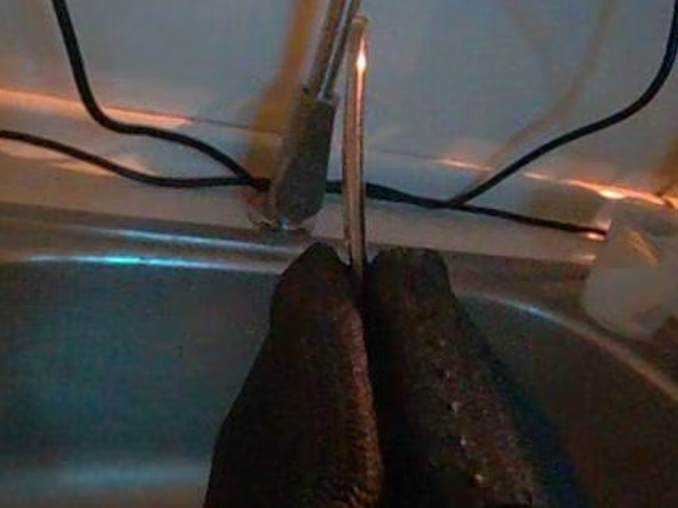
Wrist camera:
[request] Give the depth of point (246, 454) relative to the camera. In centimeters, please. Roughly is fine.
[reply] 6
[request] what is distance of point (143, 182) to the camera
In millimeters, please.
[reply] 395
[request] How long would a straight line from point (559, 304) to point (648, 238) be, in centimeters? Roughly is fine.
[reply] 7
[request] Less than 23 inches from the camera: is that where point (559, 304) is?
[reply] yes
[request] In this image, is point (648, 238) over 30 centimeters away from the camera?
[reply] yes
